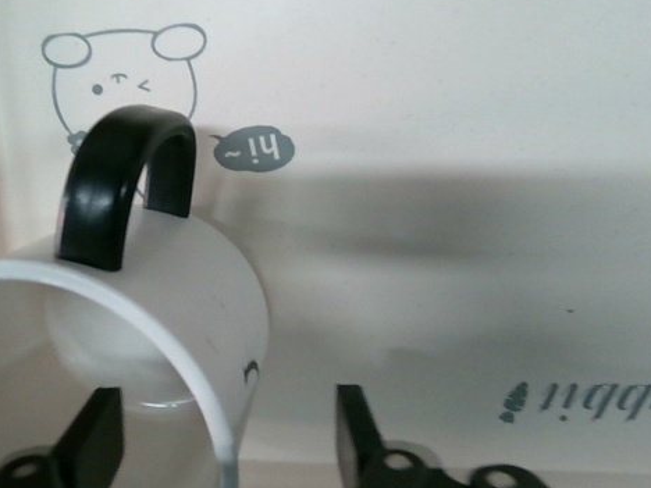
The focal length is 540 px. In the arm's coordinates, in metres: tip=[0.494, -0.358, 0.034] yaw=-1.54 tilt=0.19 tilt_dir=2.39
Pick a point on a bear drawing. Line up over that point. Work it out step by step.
Bear drawing: pixel (121, 77)
Spot straight below the gripper: (229, 411)
Gap right in the picture ≈ -0.043 m
Gap up in the picture ≈ 0.101 m
Picture right, in the arm's axes = (cos(yaw), sin(yaw)) = (cos(-1.54), sin(-1.54)) = (0.031, -1.000)
Picture up, in the arm's axes = (-sin(yaw), cos(yaw)) = (1.000, 0.031)
Move = gap right · picture right + gap up · picture up = -0.043 · (0.031, -1.000) + 0.101 · (1.000, 0.031) = (0.100, 0.046) m
Goal = tip + move = (0.494, -0.358) + (0.100, 0.046) = (0.594, -0.312) m
Distance to move = √(0.100² + 0.046²) = 0.110 m
Lined up to begin with (within 0.02 m)? 0.110 ≥ 0.02, so no
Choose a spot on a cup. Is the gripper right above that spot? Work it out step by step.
Cup: pixel (163, 285)
Spot straight below the gripper: (229, 411)
Gap right in the picture ≈ -0.008 m
Gap up in the picture ≈ 0.051 m
Picture right, in the arm's axes = (cos(yaw), sin(yaw)) = (cos(-1.54), sin(-1.54)) = (0.031, -1.000)
Picture up, in the arm's axes = (-sin(yaw), cos(yaw)) = (1.000, 0.031)
Move = gap right · picture right + gap up · picture up = -0.008 · (0.031, -1.000) + 0.051 · (1.000, 0.031) = (0.051, 0.010) m
Goal = tip + move = (0.494, -0.358) + (0.051, 0.010) = (0.545, -0.348) m
Distance to move = √(0.051² + 0.010²) = 0.052 m
Lined up (within 0.02 m)? 0.052 ≥ 0.02, so no
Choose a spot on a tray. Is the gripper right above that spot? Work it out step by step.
Tray: pixel (508, 77)
Spot straight below the gripper: (229, 411)
Gap right in the picture ≈ 0.087 m
Gap up in the picture ≈ 0.098 m
Picture right, in the arm's axes = (cos(yaw), sin(yaw)) = (cos(-1.54), sin(-1.54)) = (0.031, -1.000)
Picture up, in the arm's axes = (-sin(yaw), cos(yaw)) = (1.000, 0.031)
Move = gap right · picture right + gap up · picture up = 0.087 · (0.031, -1.000) + 0.098 · (1.000, 0.031) = (0.101, -0.084) m
Goal = tip + move = (0.494, -0.358) + (0.101, -0.084) = (0.595, -0.442) m
Distance to move = √(0.101² + (-0.084)²) = 0.131 m
Lined up (within 0.02 m)? 0.131 ≥ 0.02, so no
